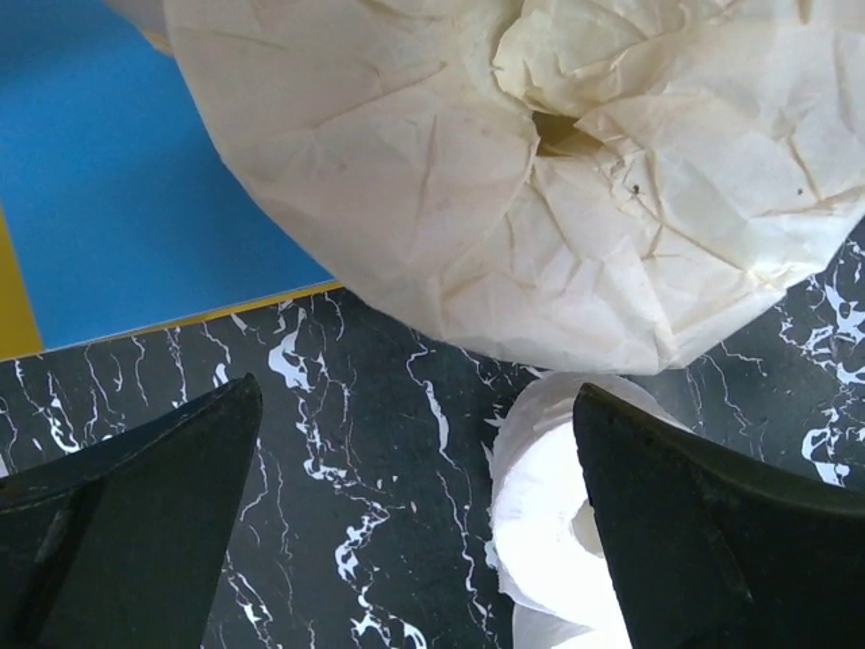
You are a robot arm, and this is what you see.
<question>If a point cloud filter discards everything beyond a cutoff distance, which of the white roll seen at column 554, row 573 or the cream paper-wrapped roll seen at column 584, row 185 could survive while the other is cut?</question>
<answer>The cream paper-wrapped roll.</answer>
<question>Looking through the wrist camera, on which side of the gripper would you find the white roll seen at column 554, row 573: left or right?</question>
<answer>Right.</answer>
